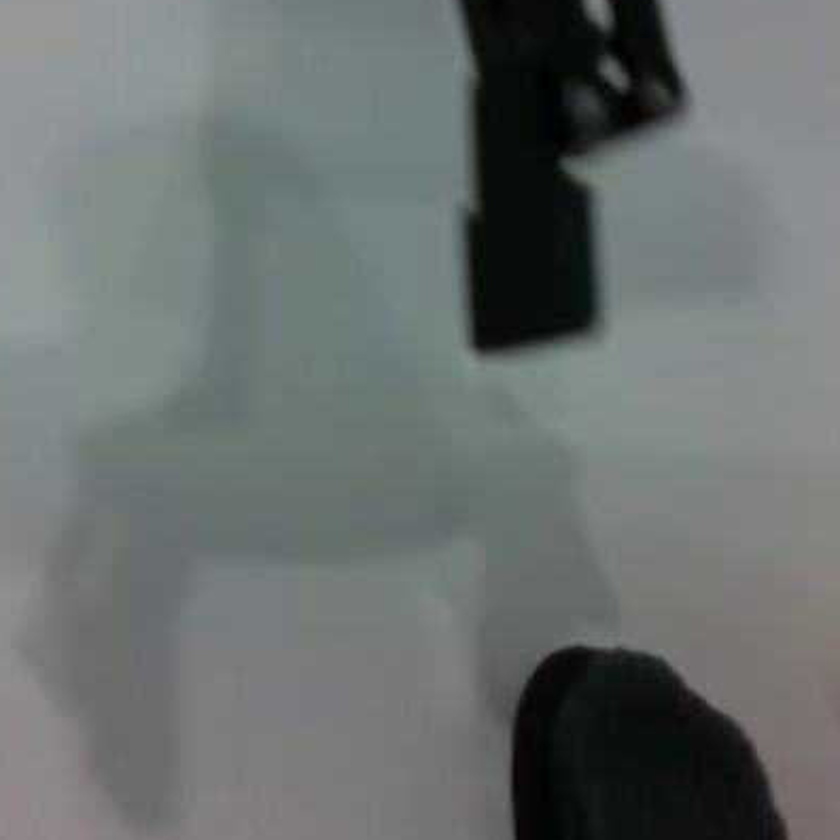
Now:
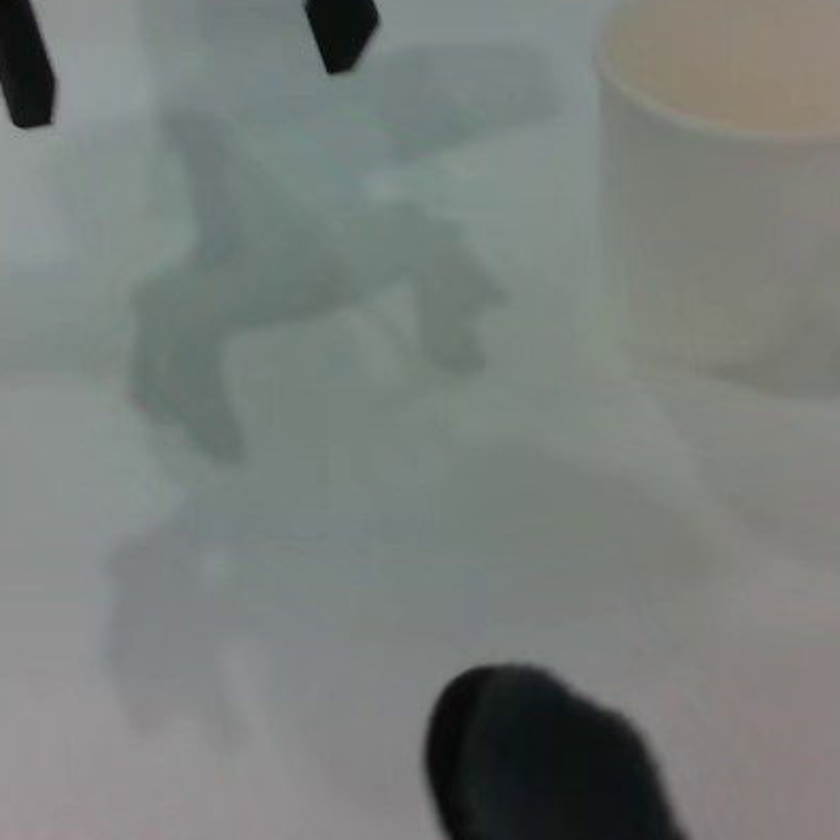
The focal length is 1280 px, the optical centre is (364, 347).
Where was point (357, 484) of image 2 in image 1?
out of view
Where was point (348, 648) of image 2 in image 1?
out of view
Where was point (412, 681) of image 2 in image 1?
out of view
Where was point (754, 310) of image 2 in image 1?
out of view
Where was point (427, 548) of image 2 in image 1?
out of view
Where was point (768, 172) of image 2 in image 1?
out of view
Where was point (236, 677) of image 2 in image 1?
out of view
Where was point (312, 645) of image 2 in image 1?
out of view
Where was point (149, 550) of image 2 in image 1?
out of view
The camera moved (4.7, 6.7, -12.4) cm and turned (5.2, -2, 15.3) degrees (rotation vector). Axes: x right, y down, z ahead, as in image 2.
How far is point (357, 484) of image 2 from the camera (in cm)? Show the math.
In image 1: out of view, so can't triangulate
Depth by eye ≈ 33.1 cm
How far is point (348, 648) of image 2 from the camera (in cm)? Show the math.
In image 1: out of view, so can't triangulate
Depth by eye ≈ 29.7 cm
